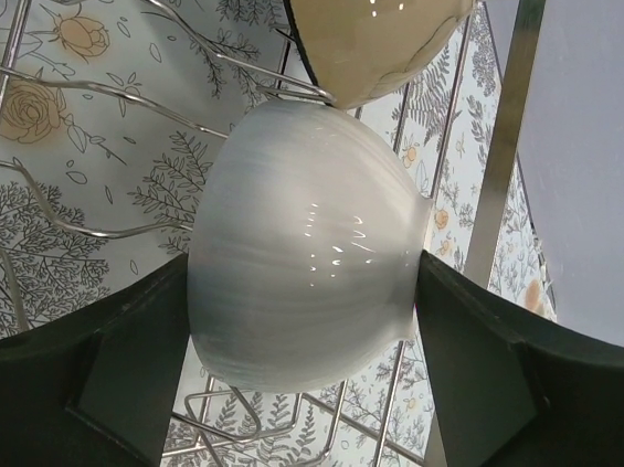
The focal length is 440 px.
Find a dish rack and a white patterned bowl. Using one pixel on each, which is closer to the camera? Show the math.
Dish rack: at (501, 169), depth: about 20.4 cm
White patterned bowl: at (310, 224), depth: about 12.4 cm
Depths: 12.4 < 20.4
Closer to the camera: white patterned bowl
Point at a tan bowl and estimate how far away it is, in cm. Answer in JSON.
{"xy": [377, 3], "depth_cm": 13.9}
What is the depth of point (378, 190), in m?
0.137
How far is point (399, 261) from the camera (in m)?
0.133
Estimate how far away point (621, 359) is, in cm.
6.1
